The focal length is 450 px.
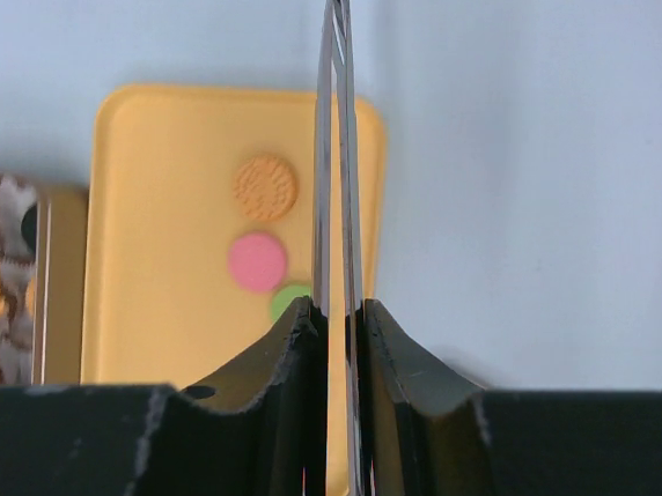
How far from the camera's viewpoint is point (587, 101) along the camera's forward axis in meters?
0.308

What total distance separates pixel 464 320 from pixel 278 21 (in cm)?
25.9

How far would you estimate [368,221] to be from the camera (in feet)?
1.077

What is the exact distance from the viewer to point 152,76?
35.1 centimetres

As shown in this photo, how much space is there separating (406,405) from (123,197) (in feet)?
1.120

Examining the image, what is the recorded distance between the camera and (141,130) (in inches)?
13.79

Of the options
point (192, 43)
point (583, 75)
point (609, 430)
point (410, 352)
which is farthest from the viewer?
point (192, 43)

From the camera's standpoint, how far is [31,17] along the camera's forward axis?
363 millimetres

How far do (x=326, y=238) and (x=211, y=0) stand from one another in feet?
0.657

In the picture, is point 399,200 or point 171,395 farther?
point 399,200

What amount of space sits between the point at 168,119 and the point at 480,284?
264mm

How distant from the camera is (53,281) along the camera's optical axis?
317 mm

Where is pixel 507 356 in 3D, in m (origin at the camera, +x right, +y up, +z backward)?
(0.128, -0.079, -0.321)

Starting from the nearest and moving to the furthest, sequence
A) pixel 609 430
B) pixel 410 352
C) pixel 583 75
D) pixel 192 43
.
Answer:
1. pixel 609 430
2. pixel 410 352
3. pixel 583 75
4. pixel 192 43

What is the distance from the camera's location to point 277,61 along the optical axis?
33.7 centimetres

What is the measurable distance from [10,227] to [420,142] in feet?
1.047

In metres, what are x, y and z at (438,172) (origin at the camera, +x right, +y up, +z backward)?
(0.077, 0.054, -0.324)

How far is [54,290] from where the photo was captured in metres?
0.319

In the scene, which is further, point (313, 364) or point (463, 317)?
point (463, 317)

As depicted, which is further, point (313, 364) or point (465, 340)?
point (465, 340)

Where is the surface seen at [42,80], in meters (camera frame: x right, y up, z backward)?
(-0.229, 0.133, -0.364)

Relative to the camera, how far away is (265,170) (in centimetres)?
33.1

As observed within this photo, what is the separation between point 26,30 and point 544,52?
39.5 centimetres
